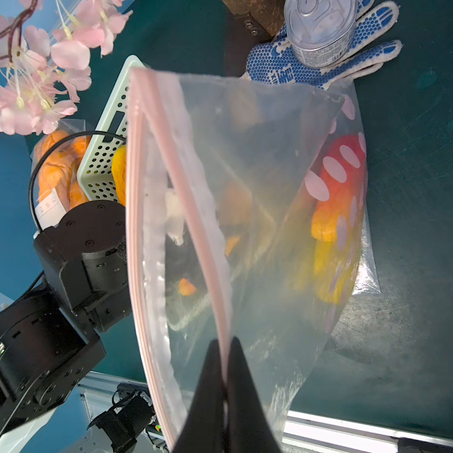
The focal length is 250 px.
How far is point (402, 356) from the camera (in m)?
0.329
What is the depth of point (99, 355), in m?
0.227
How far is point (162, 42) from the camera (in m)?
0.449
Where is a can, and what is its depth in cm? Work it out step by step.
Position in the image: (320, 21)
Edges: (287, 34), (353, 34)
Size in pixels = 353 - 287 = 66 px
True size: about 6.9 cm
Distance = focal length * true size / size in pixels = 250 * 6.9 / 66 = 26.1 cm
